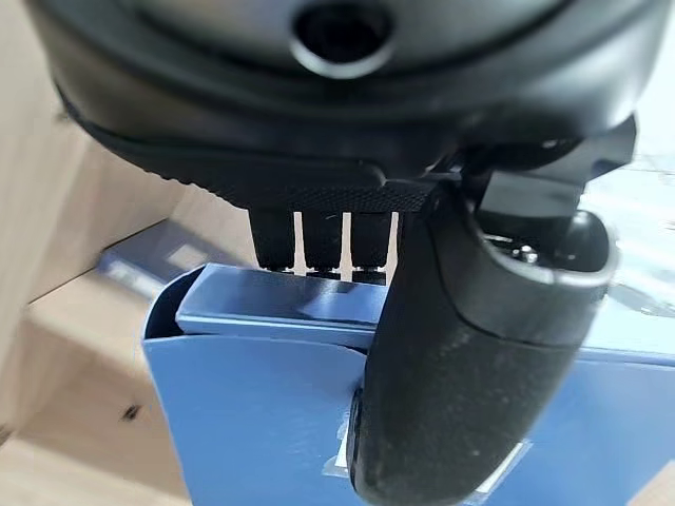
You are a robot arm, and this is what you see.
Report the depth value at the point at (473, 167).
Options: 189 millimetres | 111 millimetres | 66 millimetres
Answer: 66 millimetres
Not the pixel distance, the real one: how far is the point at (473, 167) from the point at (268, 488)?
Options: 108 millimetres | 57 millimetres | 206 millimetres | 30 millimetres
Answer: 206 millimetres
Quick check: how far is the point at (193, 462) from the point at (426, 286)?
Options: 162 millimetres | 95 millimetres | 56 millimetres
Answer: 162 millimetres
